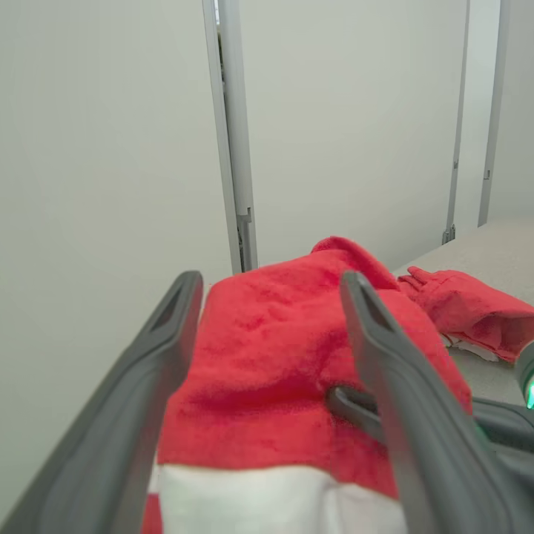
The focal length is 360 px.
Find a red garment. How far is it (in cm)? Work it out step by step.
Pixel: (481, 316)
Opposite edges: (457, 337), (482, 282)
Span in the image = sqrt((482 - 457)^2 + (337 - 282)^2) = 60 px
True span: about 7.6 cm
Distance from the camera = focal length * true span / span in the image = 360 * 7.6 / 60 = 45.6 cm
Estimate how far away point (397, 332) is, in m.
0.075
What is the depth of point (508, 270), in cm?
71.3
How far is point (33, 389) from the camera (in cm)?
56.2
